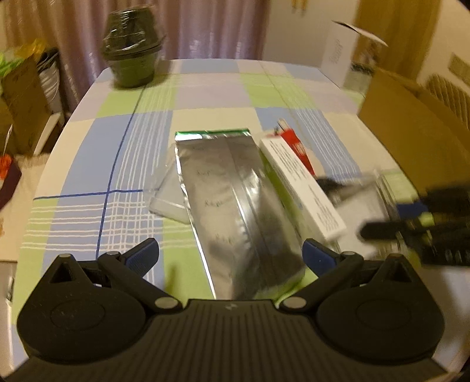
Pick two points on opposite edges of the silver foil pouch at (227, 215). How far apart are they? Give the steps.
Physical span ≈ 7.6 cm
Edge pixels: (192, 226), (279, 199)
Span in pixels = √((279 - 192)² + (226 - 199)²) = 91 px
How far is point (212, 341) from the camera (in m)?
0.045
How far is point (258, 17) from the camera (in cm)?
107.2
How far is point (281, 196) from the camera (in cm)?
19.5
